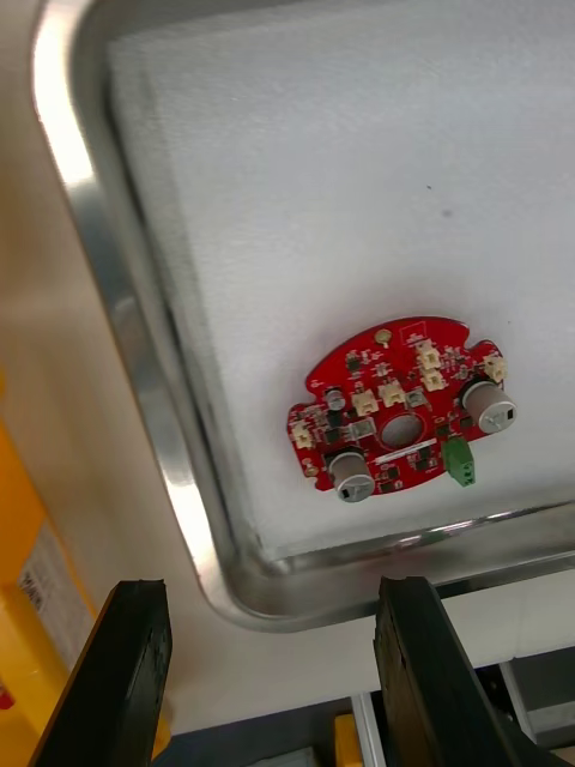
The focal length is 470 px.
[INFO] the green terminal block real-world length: 2 cm
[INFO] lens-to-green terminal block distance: 20 cm
